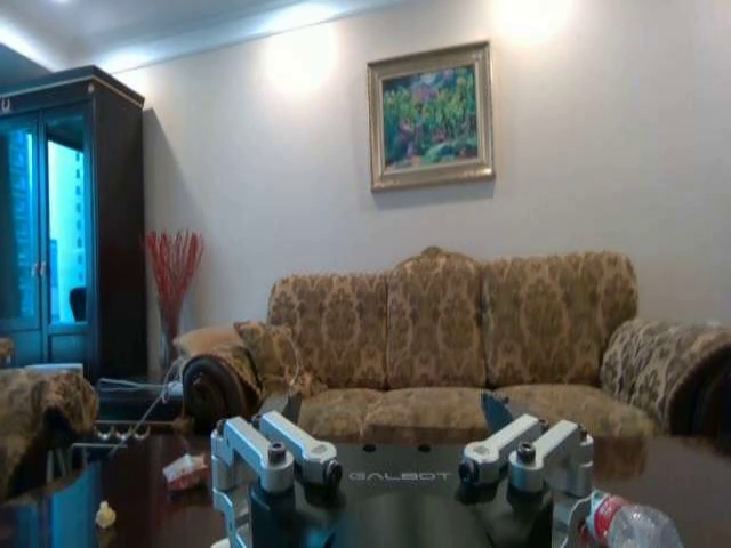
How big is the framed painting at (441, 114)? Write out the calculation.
True size: about 77.5 cm
Edge pixels: (369, 117), (491, 113)
Apparent size = sqrt((491 - 369)^2 + (117 - 113)^2) = 122 px
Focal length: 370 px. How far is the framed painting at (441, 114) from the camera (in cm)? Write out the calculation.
Distance from the camera = focal length * true size / apparent size = 370 * 77.5 / 122 = 235.0 cm
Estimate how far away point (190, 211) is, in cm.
277.1
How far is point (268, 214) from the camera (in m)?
2.621
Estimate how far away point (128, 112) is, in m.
2.729
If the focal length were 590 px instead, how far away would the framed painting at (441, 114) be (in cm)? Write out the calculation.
Distance from the camera = focal length * true size / apparent size = 590 * 77.5 / 122 = 374.8 cm
